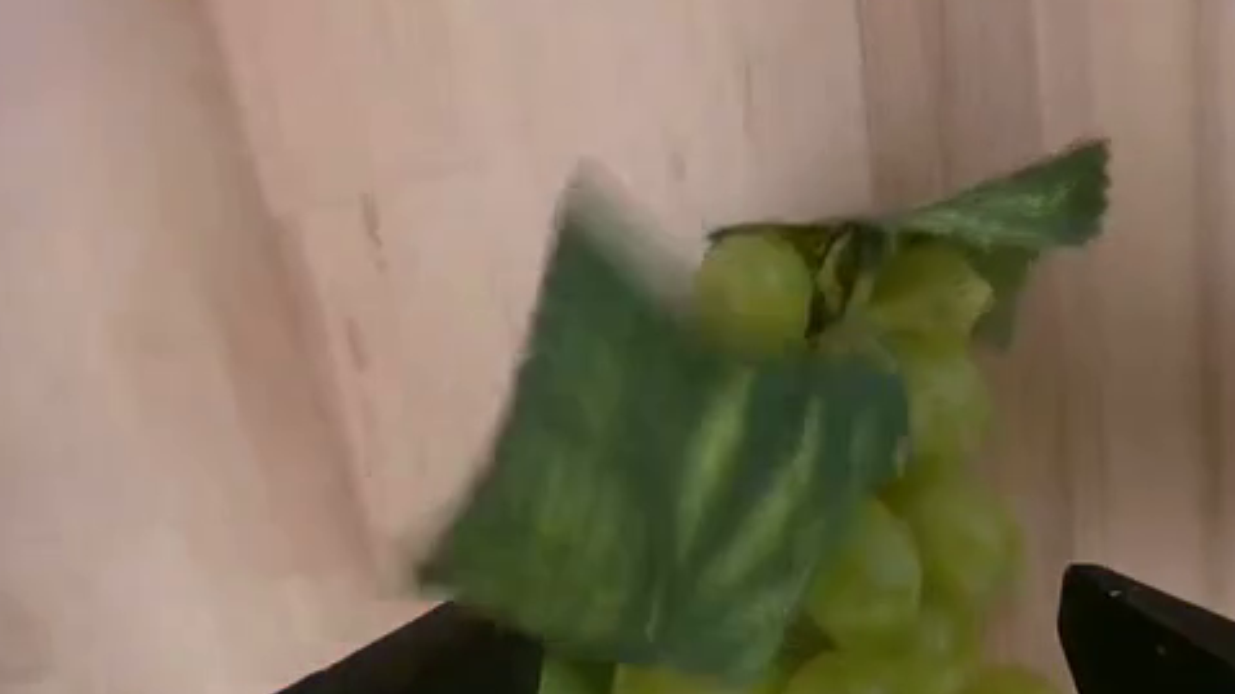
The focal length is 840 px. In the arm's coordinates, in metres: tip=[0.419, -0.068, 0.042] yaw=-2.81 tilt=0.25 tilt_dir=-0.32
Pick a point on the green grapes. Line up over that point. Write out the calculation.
Green grapes: at (898, 656)
Going straight down, the gripper lands at: (818, 594)
Offset right in the picture ≈ 0.010 m
Offset up in the picture ≈ -0.004 m
Picture right, in the arm's axes = (cos(yaw), sin(yaw)) = (cos(-2.81), sin(-2.81)) = (-0.946, -0.326)
Picture up, in the arm's axes = (-sin(yaw), cos(yaw)) = (0.326, -0.946)
Move = offset right · picture right + offset up · picture up = 0.010 · (-0.946, -0.326) + (-0.004) · (0.326, -0.946) = (-0.011, 0.001) m
New position = tip + move = (0.419, -0.068) + (-0.011, 0.001) = (0.408, -0.067) m
Distance to move = √((-0.011)² + 0.001²) = 0.011 m
Lined up already (within 0.02 m)? 0.011 < 0.02, so yes
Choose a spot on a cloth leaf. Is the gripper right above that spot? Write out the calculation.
Cloth leaf: at (669, 486)
Going straight down, the gripper lands at: (818, 594)
Offset right in the picture ≈ -0.012 m
Offset up in the picture ≈ 0.020 m
Picture right, in the arm's axes = (cos(yaw), sin(yaw)) = (cos(-2.81), sin(-2.81)) = (-0.946, -0.326)
Picture up, in the arm's axes = (-sin(yaw), cos(yaw)) = (0.326, -0.946)
Move = offset right · picture right + offset up · picture up = -0.012 · (-0.946, -0.326) + 0.020 · (0.326, -0.946) = (0.018, -0.015) m
New position = tip + move = (0.419, -0.068) + (0.018, -0.015) = (0.437, -0.083) m
Distance to move = √(0.018² + (-0.015)²) = 0.023 m
Lined up (within 0.02 m)? 0.023 ≥ 0.02, so no
